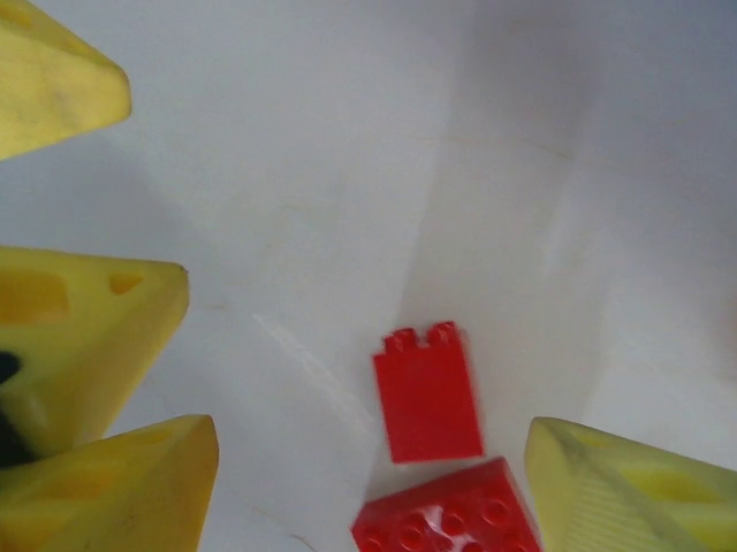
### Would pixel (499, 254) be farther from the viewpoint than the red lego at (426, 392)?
Yes.

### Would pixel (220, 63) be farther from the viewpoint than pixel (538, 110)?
Yes.

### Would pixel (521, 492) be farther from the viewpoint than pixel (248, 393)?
No.

